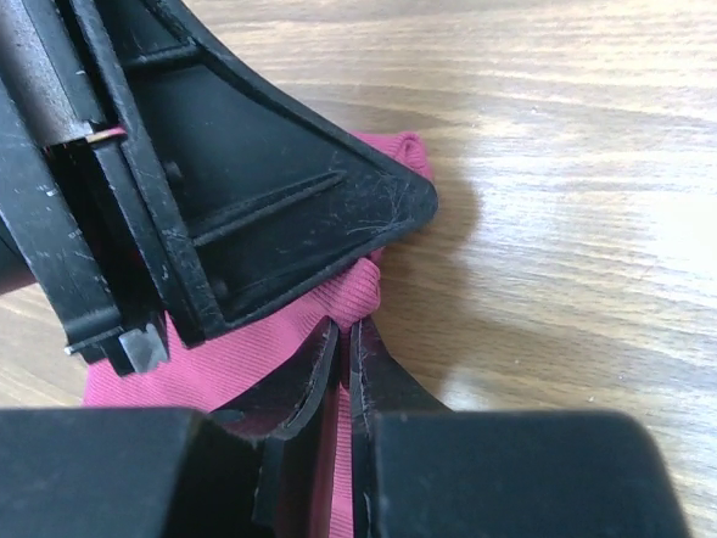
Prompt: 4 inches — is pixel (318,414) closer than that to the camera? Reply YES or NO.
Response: YES

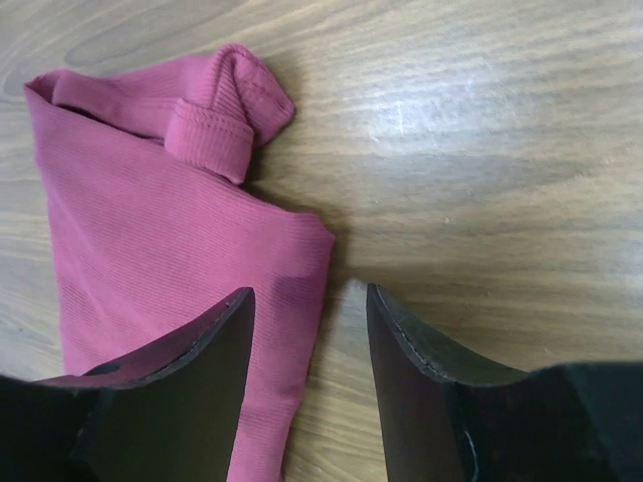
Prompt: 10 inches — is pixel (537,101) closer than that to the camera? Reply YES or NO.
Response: YES

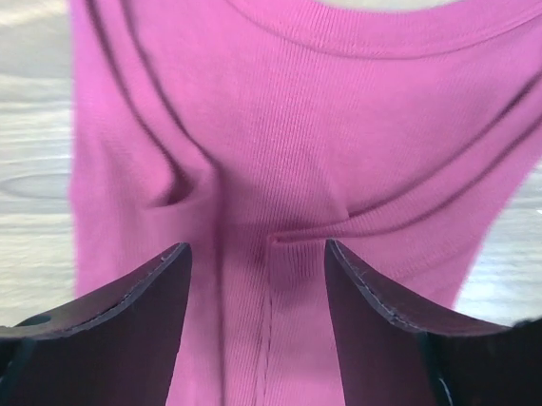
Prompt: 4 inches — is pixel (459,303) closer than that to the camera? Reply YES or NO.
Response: NO

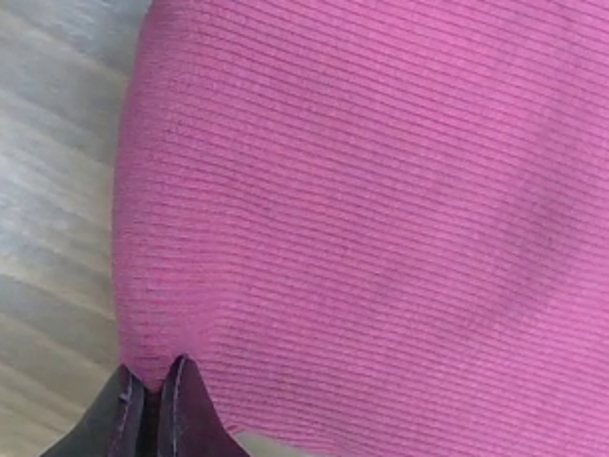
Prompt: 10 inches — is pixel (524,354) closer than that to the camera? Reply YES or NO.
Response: YES

